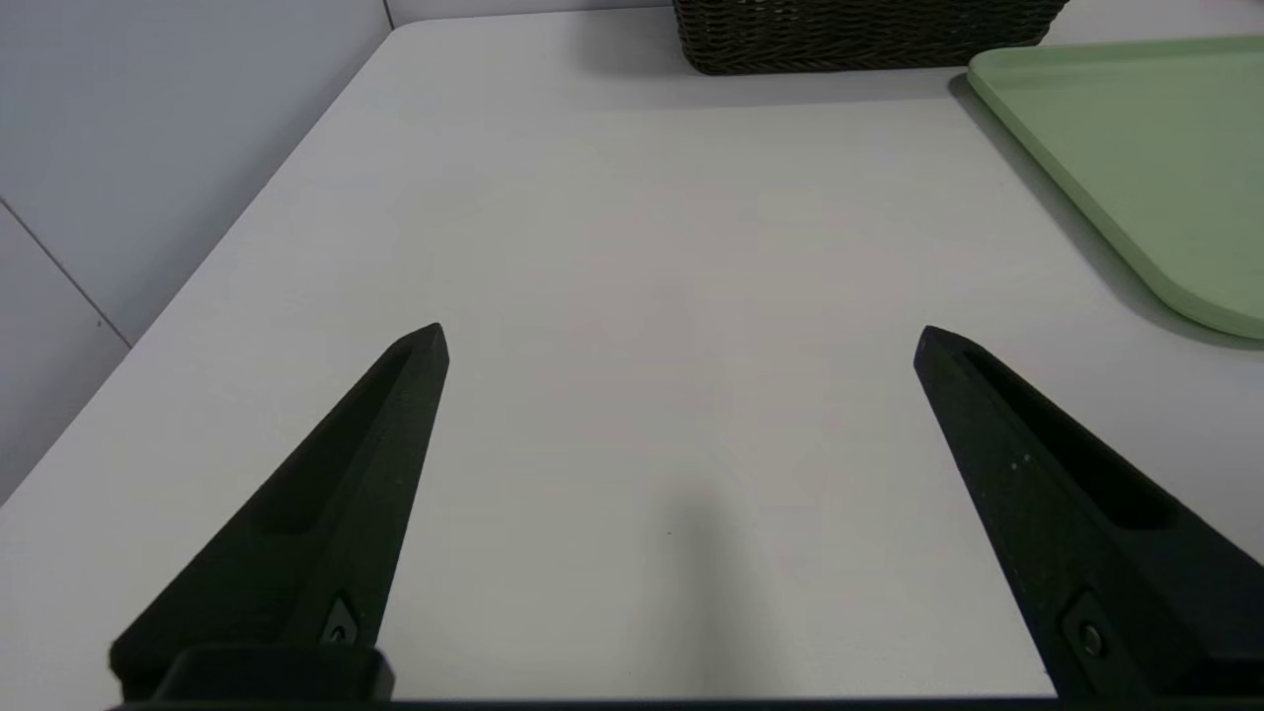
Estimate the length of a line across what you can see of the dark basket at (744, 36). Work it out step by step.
True span ~ 23.4 cm
Edge pixels: (680, 37), (1042, 37)
Apparent span = 1042 - 680 = 362 px
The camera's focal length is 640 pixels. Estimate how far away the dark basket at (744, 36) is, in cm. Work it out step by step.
Distance = focal length * true span / apparent span = 640 * 23.4 / 362 = 41.4 cm
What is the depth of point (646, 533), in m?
0.198
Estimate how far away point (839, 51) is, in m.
0.418
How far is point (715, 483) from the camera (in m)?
0.209
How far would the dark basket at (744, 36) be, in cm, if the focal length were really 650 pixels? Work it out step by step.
Distance = focal length * true span / apparent span = 650 * 23.4 / 362 = 42.0 cm
